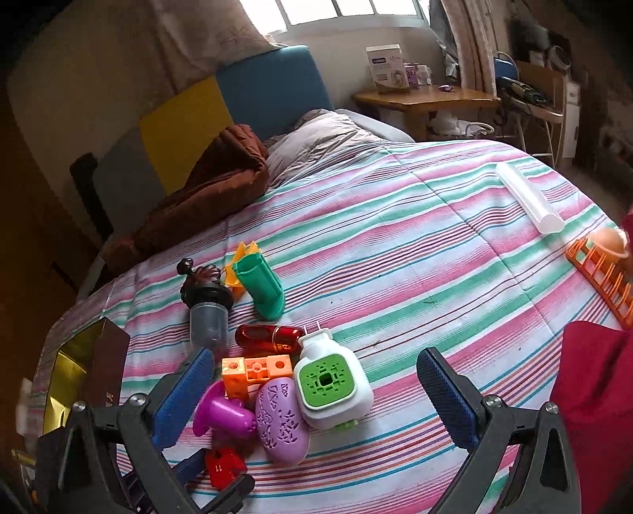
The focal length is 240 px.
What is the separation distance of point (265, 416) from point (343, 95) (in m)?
1.295

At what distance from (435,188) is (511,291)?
0.198 m

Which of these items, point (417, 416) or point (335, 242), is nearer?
point (417, 416)

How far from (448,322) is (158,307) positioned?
38.7 cm

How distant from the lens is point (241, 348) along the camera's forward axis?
0.239 meters

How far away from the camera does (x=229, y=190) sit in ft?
1.253

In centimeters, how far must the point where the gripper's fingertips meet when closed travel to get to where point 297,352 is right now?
8.4

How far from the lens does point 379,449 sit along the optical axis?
5.50 inches

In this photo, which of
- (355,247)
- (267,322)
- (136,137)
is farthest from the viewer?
(136,137)

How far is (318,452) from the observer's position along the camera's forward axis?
0.493 ft

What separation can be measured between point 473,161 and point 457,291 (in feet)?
0.993

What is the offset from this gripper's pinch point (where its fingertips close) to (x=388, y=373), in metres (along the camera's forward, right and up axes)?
(0.051, 0.059, -0.042)

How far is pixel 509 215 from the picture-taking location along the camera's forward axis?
23.9 cm

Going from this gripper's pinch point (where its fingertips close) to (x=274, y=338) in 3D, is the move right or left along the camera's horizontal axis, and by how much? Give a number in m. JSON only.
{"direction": "left", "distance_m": 0.037}

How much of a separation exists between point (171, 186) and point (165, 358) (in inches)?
32.56

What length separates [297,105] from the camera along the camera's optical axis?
0.744 meters

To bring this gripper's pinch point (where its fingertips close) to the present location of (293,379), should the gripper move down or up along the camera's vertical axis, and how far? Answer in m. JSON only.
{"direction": "down", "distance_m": 0.041}

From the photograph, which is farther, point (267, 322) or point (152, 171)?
point (152, 171)

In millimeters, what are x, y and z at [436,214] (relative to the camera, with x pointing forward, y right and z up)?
(281, 158, 81)

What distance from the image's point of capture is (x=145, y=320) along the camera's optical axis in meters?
0.308

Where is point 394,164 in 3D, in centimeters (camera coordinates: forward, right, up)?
(38.4, 14.2, 19.9)

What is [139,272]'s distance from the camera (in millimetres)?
415

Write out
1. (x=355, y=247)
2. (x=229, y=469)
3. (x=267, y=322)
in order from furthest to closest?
(x=355, y=247) > (x=267, y=322) > (x=229, y=469)

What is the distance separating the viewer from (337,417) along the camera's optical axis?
13.6cm

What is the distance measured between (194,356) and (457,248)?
266 millimetres

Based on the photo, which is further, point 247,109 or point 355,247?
point 247,109

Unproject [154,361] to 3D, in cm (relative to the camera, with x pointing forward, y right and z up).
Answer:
(25.3, -20.9, -11.0)
